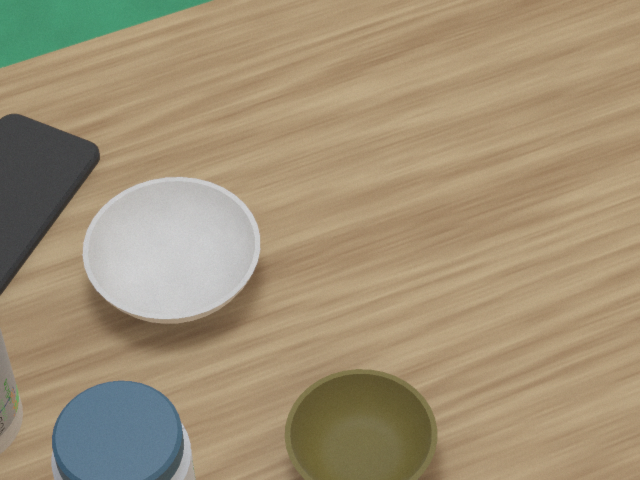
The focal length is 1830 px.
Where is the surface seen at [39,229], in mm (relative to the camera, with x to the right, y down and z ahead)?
(-165, -6, 1075)

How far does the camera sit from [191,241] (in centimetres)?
107.2

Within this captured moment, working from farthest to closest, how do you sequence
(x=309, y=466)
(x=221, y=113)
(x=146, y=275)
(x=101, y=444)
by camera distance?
1. (x=221, y=113)
2. (x=146, y=275)
3. (x=309, y=466)
4. (x=101, y=444)

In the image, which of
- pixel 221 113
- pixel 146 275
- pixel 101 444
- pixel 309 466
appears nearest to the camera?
pixel 101 444

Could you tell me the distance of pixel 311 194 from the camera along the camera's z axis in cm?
109.7

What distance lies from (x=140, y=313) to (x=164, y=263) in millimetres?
60

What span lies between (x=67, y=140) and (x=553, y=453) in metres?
0.35

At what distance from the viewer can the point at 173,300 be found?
104.7 cm

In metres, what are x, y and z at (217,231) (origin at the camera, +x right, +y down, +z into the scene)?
(-0.060, -0.005, 1.069)

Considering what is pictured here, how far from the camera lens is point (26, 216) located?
1081mm

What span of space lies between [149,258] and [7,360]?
0.432 ft

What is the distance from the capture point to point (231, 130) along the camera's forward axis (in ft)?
3.70

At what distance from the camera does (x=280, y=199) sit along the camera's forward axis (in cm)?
109.5

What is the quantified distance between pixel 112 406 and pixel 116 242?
0.23 m

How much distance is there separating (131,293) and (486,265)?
20.5 centimetres

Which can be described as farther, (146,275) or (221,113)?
(221,113)

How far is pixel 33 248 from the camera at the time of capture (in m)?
1.07

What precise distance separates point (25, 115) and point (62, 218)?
8.7 centimetres

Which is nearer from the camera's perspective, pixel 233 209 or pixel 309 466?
pixel 309 466

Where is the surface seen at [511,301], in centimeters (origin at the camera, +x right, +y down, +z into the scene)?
(10.9, 3.5, 104.6)

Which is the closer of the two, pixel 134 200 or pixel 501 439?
pixel 501 439

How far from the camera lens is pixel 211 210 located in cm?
106.9

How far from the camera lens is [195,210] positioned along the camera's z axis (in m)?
1.07
